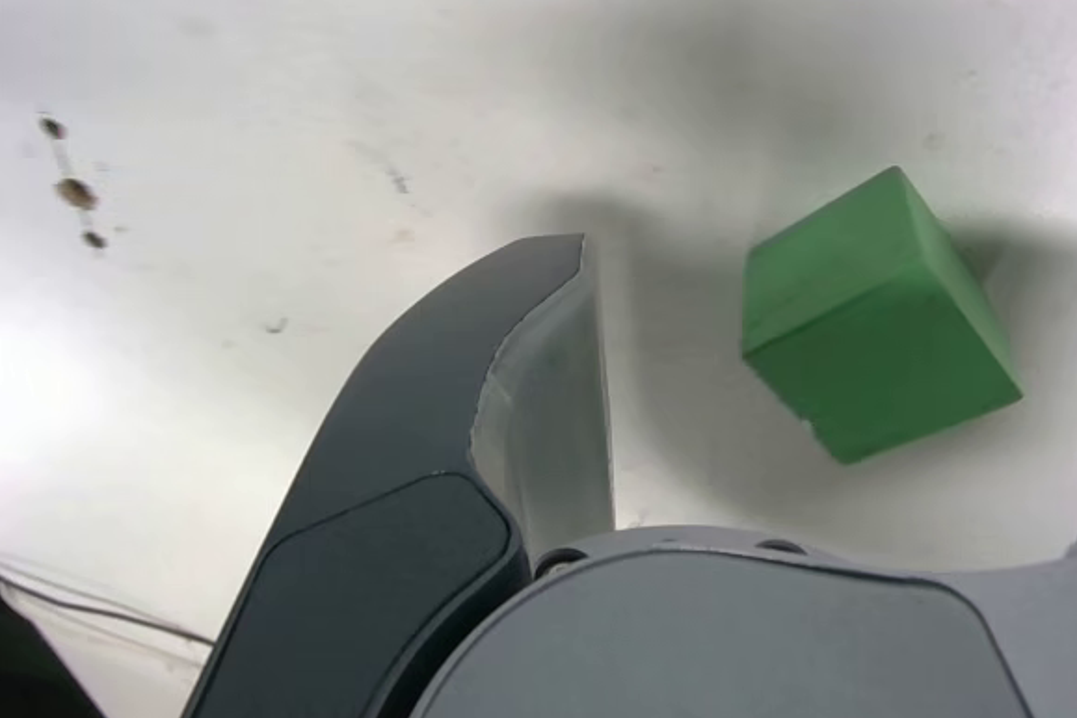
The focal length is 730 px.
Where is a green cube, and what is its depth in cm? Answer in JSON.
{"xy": [877, 317], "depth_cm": 13.7}
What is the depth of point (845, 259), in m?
0.146
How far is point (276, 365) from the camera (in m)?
0.240
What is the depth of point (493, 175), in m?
0.180
